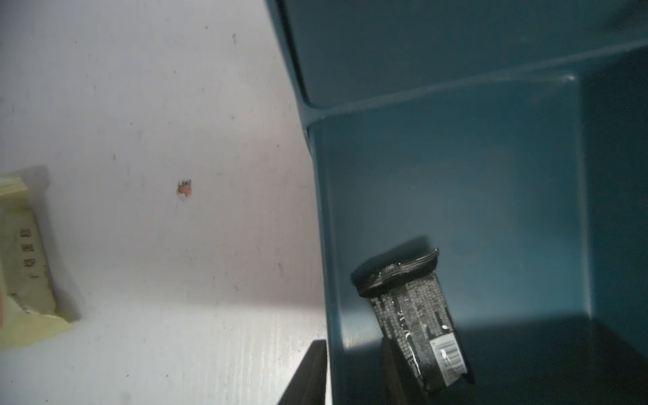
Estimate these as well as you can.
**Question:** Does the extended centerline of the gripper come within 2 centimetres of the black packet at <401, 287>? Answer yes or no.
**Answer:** No

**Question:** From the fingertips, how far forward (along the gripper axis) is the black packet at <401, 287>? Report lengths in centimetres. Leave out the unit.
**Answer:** 4.0

